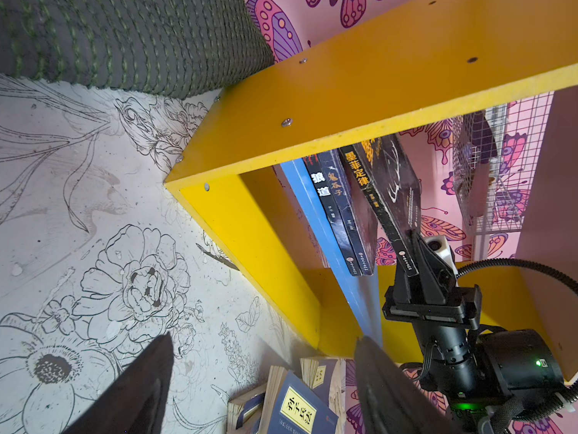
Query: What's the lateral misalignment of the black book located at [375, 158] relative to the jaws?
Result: right by 12.4 centimeters
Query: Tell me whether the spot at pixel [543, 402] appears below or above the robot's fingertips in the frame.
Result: below
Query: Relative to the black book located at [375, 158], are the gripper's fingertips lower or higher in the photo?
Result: lower
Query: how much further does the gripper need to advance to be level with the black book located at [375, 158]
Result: around 20.4 centimeters
